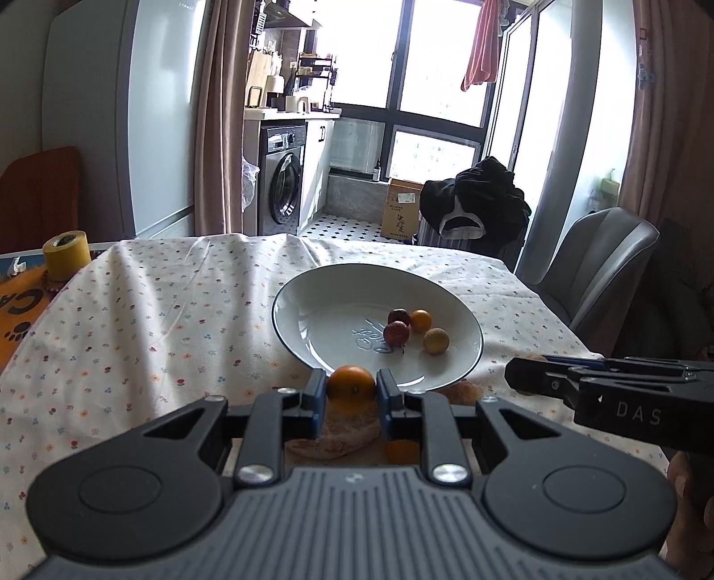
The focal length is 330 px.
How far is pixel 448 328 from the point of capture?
34.9 cm

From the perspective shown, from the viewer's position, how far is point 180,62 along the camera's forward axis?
758mm

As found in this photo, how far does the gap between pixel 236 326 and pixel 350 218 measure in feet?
8.643

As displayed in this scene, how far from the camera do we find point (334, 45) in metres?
2.270

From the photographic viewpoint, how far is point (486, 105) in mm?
2218

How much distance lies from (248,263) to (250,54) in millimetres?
1429

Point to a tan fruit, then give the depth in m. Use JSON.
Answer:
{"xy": [436, 340], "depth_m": 0.321}

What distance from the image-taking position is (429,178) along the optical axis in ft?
8.928

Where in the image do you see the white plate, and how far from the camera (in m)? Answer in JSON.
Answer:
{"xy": [321, 333], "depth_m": 0.330}

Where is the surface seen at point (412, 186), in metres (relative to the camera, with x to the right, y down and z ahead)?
(0.466, -0.860, 2.449)

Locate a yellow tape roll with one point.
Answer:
[66,255]

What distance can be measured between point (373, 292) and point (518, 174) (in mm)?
1745

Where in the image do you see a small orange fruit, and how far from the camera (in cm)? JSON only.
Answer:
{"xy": [421, 320], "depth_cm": 34.8}

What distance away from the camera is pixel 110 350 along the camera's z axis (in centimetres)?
26.6

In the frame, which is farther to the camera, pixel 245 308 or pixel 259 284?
pixel 259 284

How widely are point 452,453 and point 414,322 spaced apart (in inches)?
11.26

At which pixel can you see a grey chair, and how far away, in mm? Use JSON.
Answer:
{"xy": [594, 268], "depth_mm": 945}

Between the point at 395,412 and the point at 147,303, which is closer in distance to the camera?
the point at 395,412

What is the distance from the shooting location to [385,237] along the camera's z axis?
8.463 ft

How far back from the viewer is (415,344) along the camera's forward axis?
1.113 feet

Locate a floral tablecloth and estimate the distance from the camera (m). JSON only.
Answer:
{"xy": [156, 321], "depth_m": 0.311}

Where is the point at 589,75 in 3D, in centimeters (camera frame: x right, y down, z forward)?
(90.6, -84.9, 79.8)

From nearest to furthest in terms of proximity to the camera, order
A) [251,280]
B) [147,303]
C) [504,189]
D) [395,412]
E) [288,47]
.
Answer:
[395,412] < [147,303] < [251,280] < [504,189] < [288,47]
